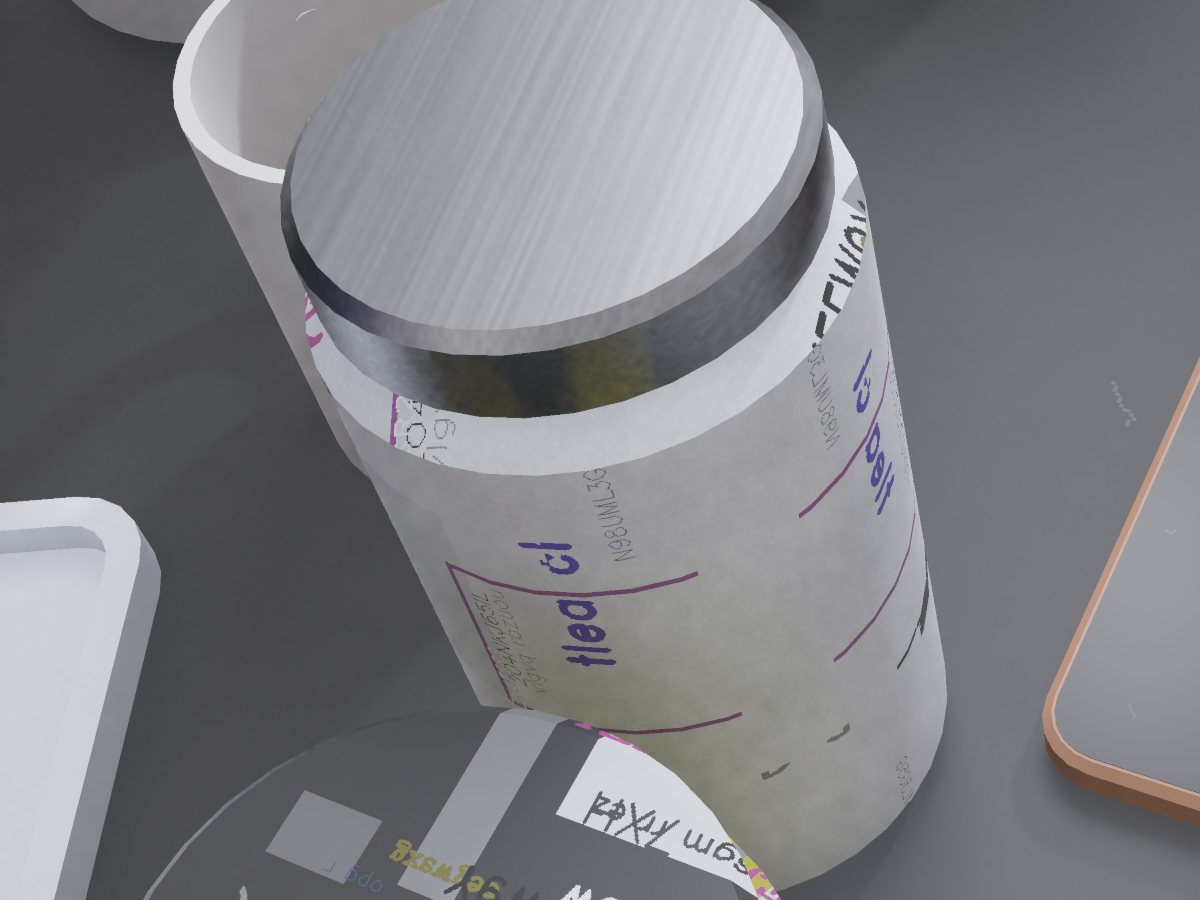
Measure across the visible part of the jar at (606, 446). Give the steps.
Real size ≈ 7.0 cm
Edges: (374, 486), (898, 396)
Apparent size = √((898 - 374)² + (486 - 396)²) = 532 px
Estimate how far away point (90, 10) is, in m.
0.510
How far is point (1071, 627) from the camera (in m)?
0.350
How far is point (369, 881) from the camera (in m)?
0.238
